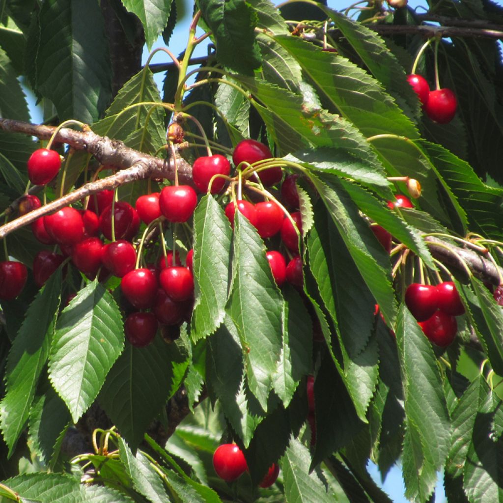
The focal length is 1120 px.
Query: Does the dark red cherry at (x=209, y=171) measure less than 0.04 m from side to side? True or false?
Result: true
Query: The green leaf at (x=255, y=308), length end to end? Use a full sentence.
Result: Measured end to end, the green leaf at (x=255, y=308) is approximately 0.092 m.
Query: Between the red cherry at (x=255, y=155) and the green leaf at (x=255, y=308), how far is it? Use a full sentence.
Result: The green leaf at (x=255, y=308) and the red cherry at (x=255, y=155) sit about 0.093 m from each other.
